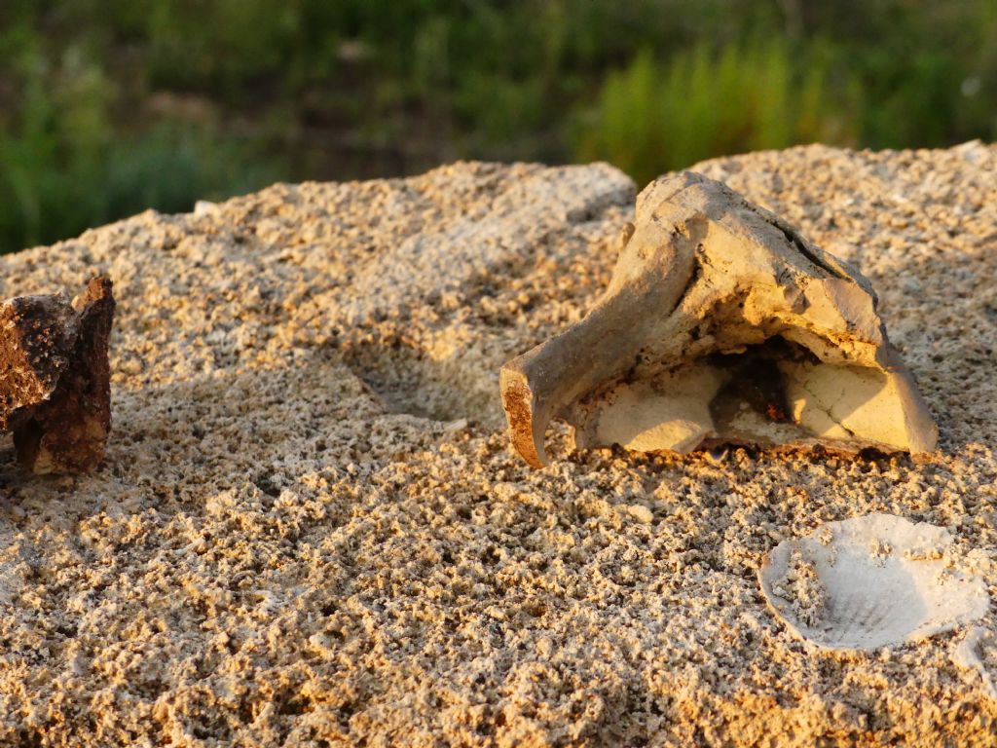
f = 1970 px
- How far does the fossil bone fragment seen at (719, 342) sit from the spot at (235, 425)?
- 87 mm
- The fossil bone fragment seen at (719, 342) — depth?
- 335 mm
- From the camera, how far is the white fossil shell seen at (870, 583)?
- 310 mm
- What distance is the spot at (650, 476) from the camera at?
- 334 mm
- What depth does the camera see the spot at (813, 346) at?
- 329 mm
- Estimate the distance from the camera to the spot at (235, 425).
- 349 mm
